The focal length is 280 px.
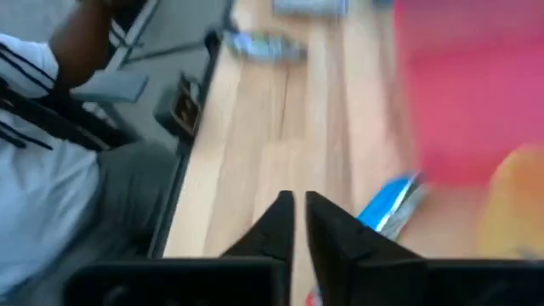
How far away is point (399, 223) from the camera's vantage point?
0.692ft

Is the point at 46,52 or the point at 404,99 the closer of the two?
the point at 404,99

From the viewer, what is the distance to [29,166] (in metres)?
0.493

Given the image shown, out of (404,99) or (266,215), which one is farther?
(404,99)

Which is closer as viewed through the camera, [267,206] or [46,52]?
[267,206]

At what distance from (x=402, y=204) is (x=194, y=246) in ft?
0.621

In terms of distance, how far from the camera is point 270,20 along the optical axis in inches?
16.61

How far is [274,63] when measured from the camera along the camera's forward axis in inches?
14.40

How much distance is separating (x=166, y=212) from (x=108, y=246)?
375 millimetres

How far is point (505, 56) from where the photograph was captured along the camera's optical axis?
0.861ft

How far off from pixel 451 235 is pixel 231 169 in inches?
8.04

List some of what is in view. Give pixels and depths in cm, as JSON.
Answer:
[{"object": "blue granola bar", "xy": [387, 204], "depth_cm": 21.5}, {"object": "red tray", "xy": [472, 85], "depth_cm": 25.8}]

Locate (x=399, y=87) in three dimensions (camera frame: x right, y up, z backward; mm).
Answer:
(130, 70, -283)

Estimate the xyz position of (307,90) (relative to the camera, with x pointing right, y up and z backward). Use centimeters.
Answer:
(3.9, 7.5, -32.1)

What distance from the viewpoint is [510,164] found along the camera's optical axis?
6.24 inches

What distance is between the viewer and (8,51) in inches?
20.52

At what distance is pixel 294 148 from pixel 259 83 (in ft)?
0.382

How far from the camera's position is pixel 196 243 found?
0.262m
